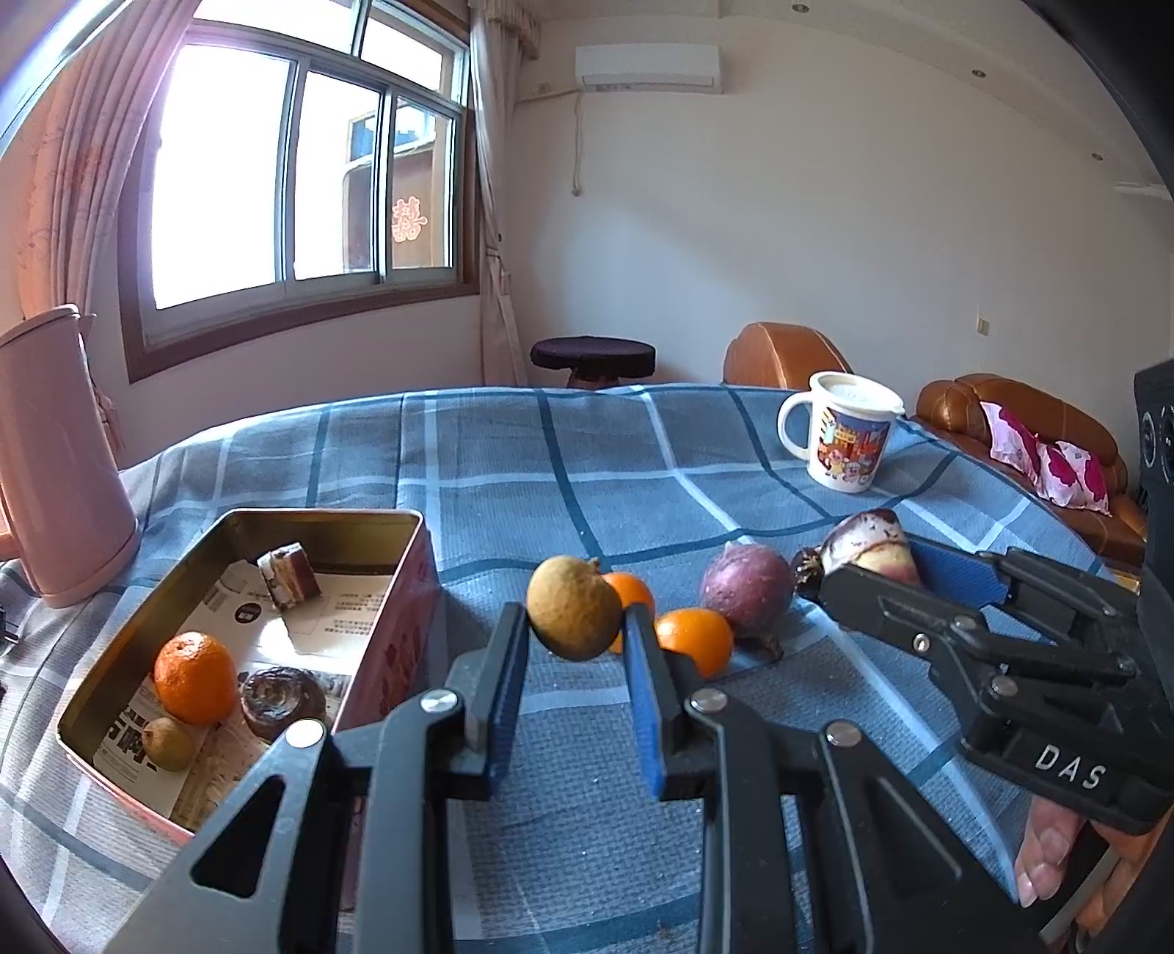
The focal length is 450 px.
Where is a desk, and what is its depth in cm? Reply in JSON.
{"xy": [514, 470], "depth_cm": 35.9}
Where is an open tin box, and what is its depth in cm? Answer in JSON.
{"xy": [382, 646], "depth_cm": 16.1}
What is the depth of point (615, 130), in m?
1.846
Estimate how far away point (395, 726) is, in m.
0.069
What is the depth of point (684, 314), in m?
2.265
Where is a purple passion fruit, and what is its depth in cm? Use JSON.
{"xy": [747, 599], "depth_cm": 19.6}
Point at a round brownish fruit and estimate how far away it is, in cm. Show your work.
Position in the image: (574, 607)
Endpoints: (543, 561), (602, 653)
Size in the image = sqrt((602 - 543)^2 + (653 - 561)^2) = 109 px
Actual size ≈ 2.9 cm
Depth = focal length * actual size / size in the image = 450 * 2.9 / 109 = 12.0 cm
